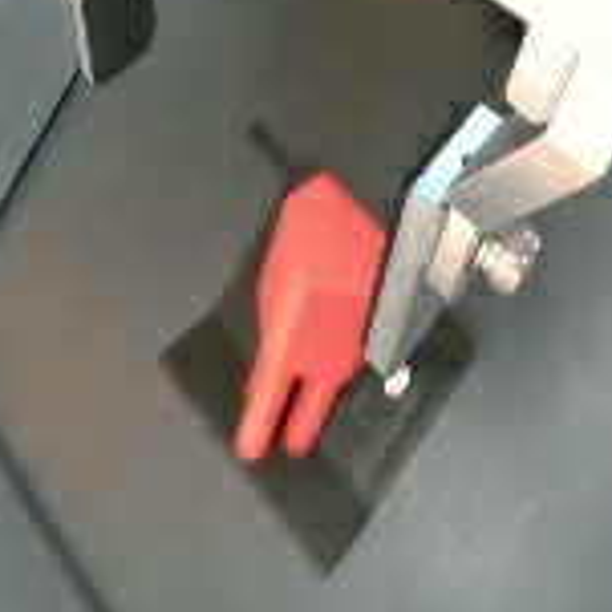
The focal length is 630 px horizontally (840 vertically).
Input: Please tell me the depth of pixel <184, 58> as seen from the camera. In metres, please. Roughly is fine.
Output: Pixel <184, 58> sits about 0.38 metres away.
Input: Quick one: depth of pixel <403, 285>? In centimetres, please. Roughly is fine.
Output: Close to 13 centimetres.
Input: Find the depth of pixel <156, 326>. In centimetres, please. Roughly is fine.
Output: 37 centimetres.
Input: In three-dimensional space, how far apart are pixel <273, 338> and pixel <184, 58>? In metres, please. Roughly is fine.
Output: They're about 0.18 metres apart.
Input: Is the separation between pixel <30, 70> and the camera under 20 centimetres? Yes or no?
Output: no
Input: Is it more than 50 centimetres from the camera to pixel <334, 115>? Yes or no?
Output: no
